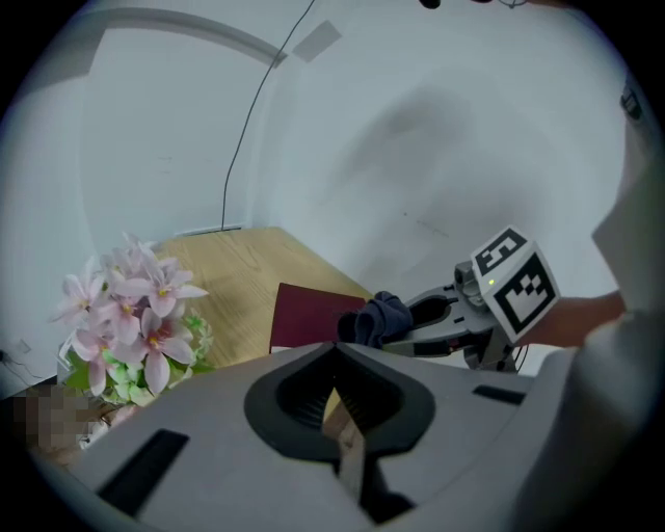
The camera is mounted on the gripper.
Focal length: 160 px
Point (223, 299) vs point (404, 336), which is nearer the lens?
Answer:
point (404, 336)
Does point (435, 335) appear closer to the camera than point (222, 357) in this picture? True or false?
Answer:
true
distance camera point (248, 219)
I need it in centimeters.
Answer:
70.7 cm
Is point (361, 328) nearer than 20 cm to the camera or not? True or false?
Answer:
true
